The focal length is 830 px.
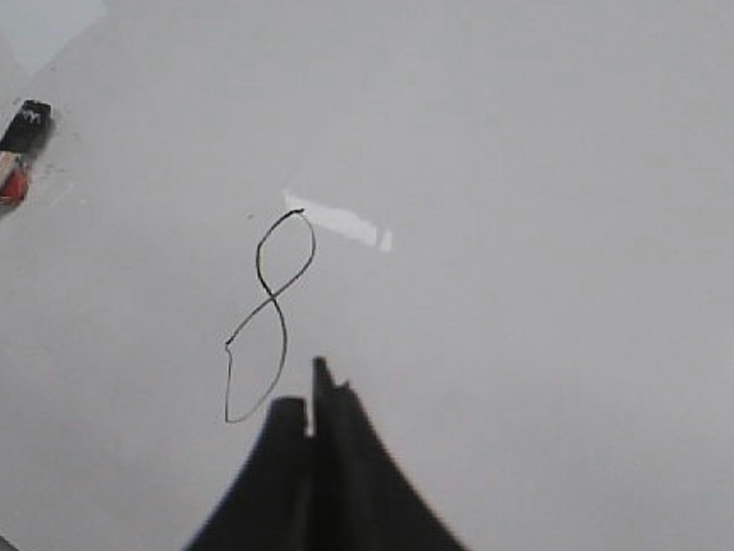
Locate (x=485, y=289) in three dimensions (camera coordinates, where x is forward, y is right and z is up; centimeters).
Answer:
(45.0, 6.3, -0.7)

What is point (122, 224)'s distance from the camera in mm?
568

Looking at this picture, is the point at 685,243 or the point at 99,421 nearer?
the point at 685,243

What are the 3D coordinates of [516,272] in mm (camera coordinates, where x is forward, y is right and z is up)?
(445, 78, 2)

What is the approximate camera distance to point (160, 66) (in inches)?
22.61

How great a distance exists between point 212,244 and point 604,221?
0.790 ft

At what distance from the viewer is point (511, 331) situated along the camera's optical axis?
441mm

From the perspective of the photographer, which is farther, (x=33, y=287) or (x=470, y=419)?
(x=33, y=287)

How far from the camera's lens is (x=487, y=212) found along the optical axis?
457 mm

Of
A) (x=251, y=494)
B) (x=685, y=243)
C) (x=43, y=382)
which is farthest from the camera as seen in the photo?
(x=43, y=382)

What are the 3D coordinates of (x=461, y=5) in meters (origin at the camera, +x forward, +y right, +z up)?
(0.479, 0.055, 0.155)

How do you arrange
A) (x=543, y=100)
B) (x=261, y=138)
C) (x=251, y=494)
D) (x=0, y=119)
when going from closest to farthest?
(x=251, y=494) < (x=543, y=100) < (x=261, y=138) < (x=0, y=119)

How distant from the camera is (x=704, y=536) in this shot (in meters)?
0.389

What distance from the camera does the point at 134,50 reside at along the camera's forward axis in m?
0.588

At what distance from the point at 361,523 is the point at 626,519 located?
352mm

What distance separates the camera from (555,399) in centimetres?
42.6

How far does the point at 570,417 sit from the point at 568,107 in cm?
15.9

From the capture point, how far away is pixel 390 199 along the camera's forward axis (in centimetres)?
48.2

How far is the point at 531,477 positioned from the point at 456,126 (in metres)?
0.190

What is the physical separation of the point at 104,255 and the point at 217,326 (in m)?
0.112

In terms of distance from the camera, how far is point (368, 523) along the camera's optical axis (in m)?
0.083

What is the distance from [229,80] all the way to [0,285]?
0.239 metres

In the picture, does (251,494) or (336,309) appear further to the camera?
(336,309)
